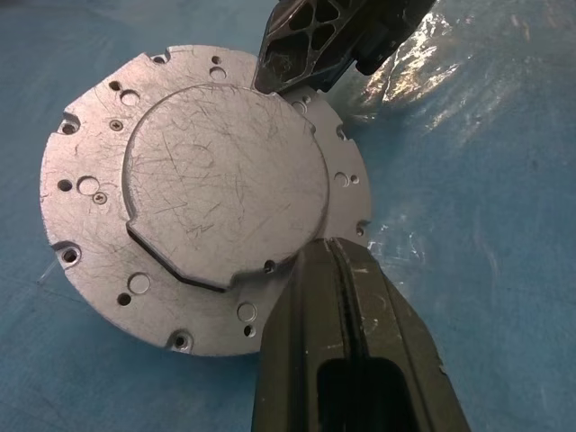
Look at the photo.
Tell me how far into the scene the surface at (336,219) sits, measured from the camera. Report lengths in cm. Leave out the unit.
11.3

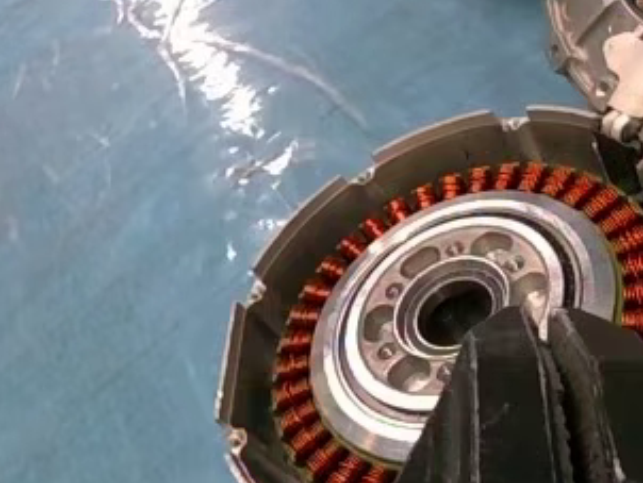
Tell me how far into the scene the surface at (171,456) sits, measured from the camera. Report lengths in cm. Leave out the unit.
20.8

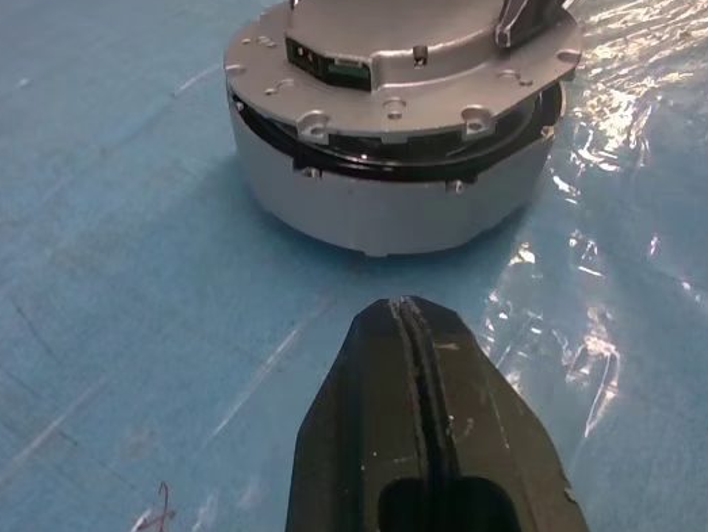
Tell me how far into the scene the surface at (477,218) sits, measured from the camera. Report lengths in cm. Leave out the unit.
14.0

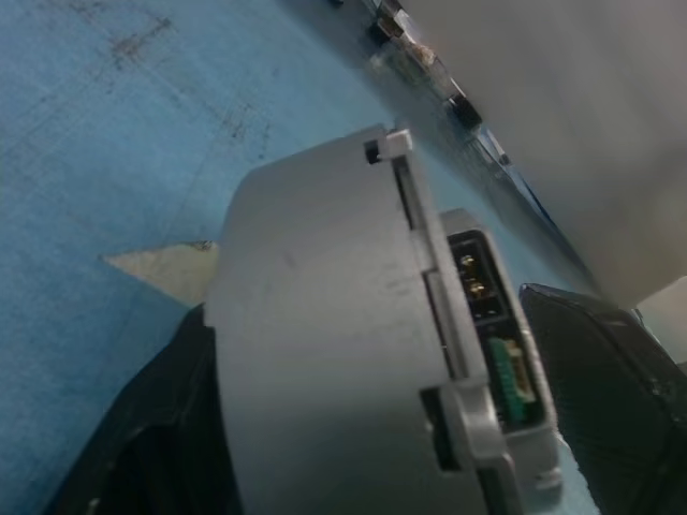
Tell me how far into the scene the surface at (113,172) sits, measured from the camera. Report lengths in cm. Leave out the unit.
11.8

